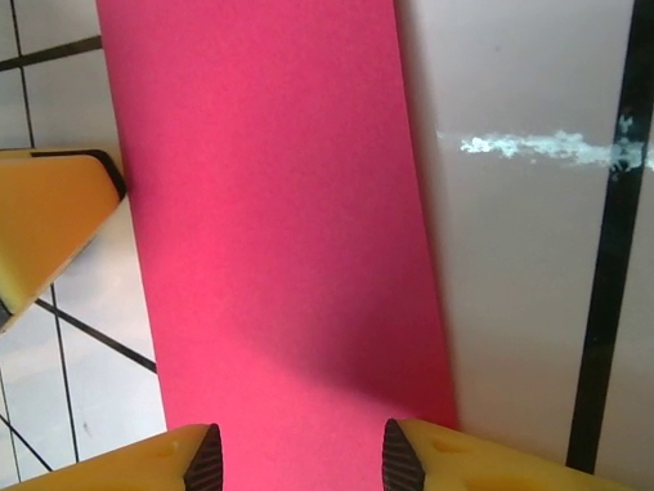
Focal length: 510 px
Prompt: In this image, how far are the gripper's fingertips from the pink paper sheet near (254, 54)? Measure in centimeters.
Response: That's about 8 cm.

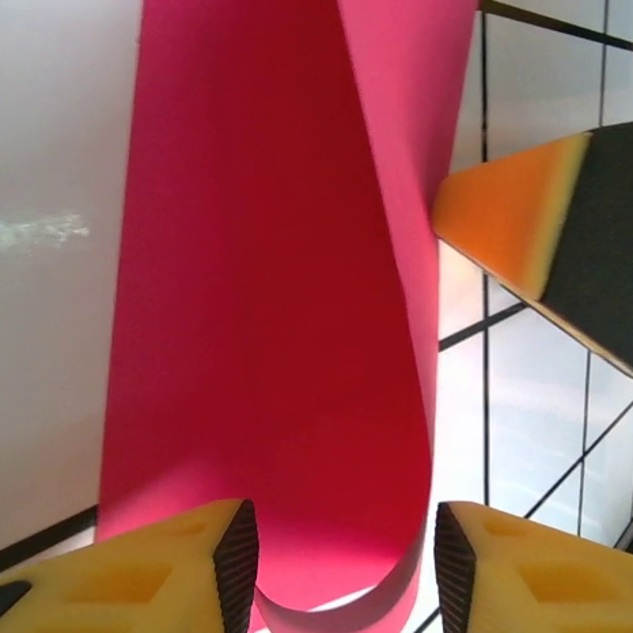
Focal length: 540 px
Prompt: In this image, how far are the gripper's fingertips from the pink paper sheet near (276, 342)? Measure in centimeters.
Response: That's about 4 cm.

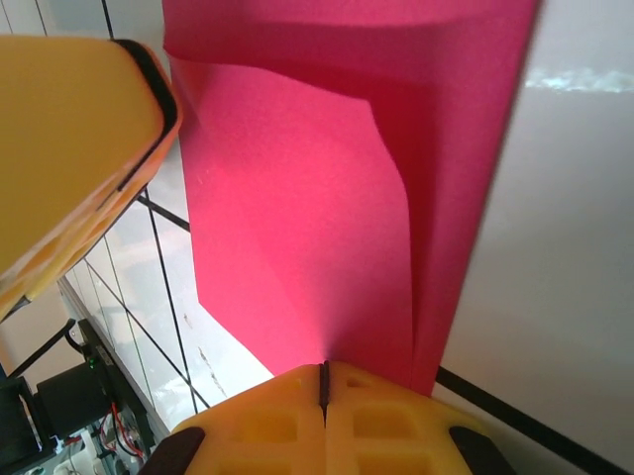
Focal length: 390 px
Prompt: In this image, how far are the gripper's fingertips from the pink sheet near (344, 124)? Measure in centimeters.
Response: That's about 6 cm.

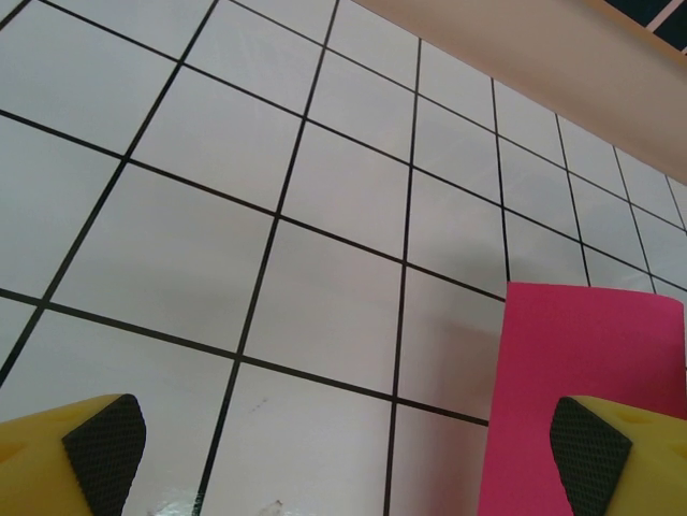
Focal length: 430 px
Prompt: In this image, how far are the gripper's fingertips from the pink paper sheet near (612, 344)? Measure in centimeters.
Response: That's about 19 cm.

